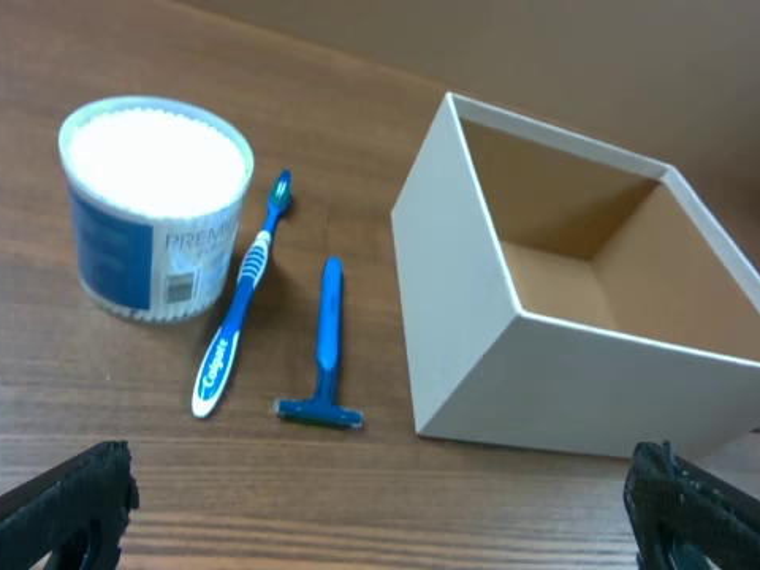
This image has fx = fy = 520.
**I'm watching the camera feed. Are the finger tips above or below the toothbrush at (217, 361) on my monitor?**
Below

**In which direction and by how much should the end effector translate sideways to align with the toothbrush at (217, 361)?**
78 mm left

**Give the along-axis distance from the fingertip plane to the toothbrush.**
Approximately 134 mm

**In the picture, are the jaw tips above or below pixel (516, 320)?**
Below

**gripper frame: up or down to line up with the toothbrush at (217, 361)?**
Down

